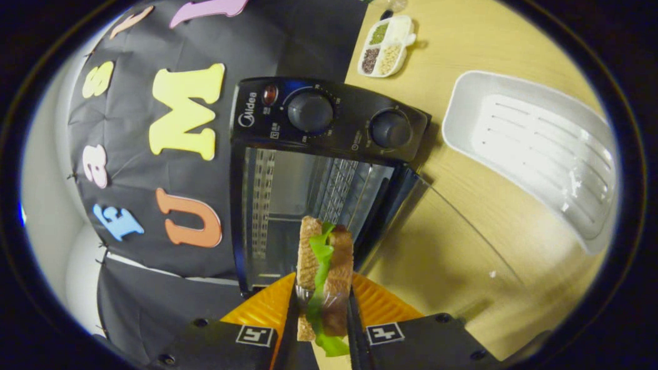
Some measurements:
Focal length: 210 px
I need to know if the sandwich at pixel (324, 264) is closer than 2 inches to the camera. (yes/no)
no
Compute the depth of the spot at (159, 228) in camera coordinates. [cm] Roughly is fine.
approx. 65 centimeters
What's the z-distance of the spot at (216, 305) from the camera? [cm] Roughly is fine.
approx. 72 centimeters
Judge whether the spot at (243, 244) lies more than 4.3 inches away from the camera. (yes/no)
yes
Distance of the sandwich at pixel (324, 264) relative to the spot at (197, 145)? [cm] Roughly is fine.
approx. 64 centimeters
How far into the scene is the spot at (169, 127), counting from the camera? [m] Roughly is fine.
approx. 0.48 meters
